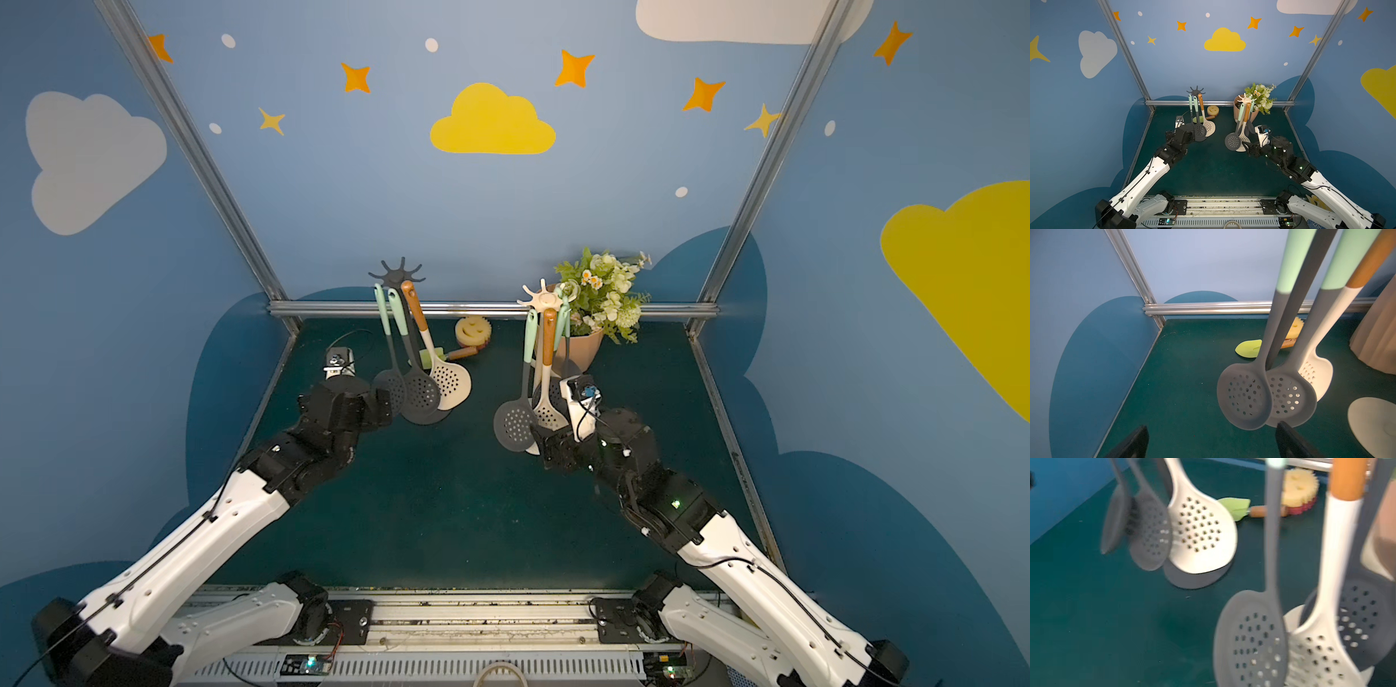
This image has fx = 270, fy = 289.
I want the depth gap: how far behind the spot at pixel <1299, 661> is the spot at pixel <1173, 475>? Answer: 0.114 metres
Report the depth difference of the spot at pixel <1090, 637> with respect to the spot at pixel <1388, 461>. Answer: 0.356 metres
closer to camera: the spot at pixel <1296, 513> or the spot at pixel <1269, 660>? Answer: the spot at pixel <1269, 660>
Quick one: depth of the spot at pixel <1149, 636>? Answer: 0.464 metres
